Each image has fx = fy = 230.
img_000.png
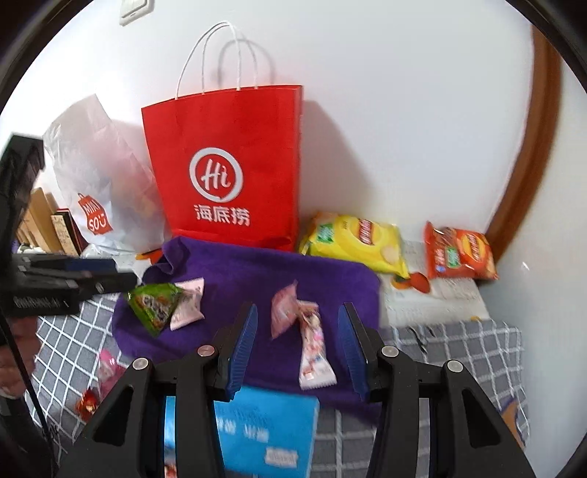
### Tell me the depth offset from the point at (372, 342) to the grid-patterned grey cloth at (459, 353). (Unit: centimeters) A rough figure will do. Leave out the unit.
16

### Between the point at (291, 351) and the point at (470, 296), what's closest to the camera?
point at (291, 351)

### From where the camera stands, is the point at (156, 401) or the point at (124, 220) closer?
point at (156, 401)

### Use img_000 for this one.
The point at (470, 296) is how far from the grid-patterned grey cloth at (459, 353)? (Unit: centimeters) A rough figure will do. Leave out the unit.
15

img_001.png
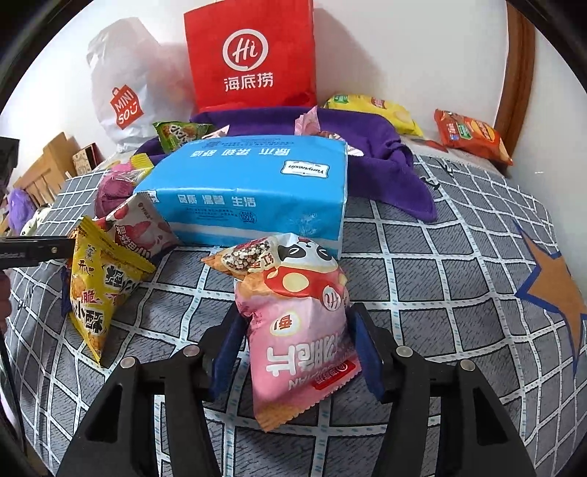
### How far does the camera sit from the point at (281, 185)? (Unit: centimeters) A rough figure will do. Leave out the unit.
12

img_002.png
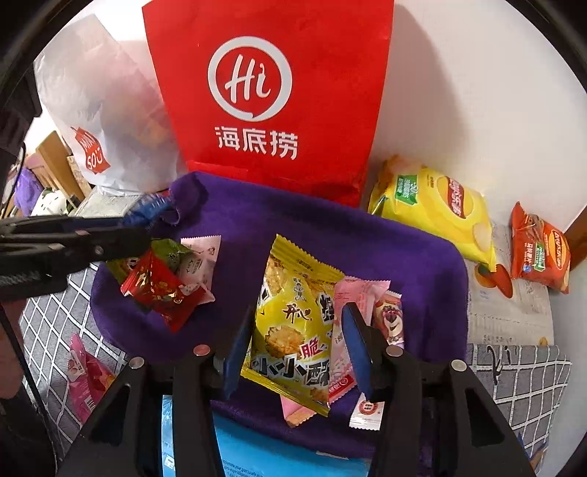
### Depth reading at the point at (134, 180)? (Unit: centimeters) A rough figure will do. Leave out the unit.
25

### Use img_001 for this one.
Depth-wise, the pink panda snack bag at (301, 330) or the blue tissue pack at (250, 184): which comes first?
pink panda snack bag

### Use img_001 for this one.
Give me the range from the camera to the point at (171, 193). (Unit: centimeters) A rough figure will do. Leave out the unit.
13

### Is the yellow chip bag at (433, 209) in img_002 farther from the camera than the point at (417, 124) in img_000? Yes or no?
no

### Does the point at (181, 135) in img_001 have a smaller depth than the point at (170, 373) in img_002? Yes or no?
no

